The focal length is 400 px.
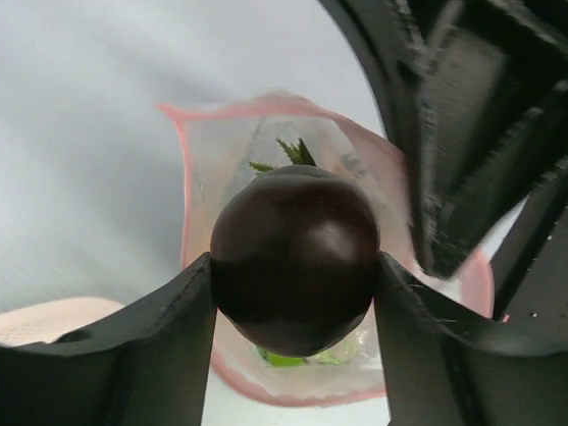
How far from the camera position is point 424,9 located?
0.279 feet

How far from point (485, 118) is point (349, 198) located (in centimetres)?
4.7

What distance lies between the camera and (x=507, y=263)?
434 mm

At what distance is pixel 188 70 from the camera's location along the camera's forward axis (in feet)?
1.460

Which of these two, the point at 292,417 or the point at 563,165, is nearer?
the point at 563,165

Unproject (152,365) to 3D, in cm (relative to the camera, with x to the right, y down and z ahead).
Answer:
(-2.5, 2.9, 7.7)

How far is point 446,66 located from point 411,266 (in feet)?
0.249

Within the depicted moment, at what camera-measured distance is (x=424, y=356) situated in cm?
8.3

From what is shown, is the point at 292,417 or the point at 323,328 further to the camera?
the point at 292,417

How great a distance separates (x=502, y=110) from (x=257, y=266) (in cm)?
8.4

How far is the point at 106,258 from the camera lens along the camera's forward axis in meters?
0.413

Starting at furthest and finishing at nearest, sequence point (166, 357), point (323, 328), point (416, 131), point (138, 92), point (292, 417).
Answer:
point (138, 92)
point (292, 417)
point (323, 328)
point (416, 131)
point (166, 357)

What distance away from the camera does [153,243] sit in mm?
417

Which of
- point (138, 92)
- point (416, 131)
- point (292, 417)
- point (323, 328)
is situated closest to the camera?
point (416, 131)

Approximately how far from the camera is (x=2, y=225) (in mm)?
413

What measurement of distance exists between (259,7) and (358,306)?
1.404ft

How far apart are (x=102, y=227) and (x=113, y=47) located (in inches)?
7.93

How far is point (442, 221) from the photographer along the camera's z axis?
0.123m

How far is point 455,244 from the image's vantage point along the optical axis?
0.127 meters

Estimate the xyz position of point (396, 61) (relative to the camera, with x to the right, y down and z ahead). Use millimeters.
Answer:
(29, -39, 101)

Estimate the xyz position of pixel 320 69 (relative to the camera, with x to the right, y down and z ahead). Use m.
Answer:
(0.042, -0.165, 0.451)

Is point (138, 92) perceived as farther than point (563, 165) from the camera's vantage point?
Yes

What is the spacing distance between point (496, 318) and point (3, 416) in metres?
0.469
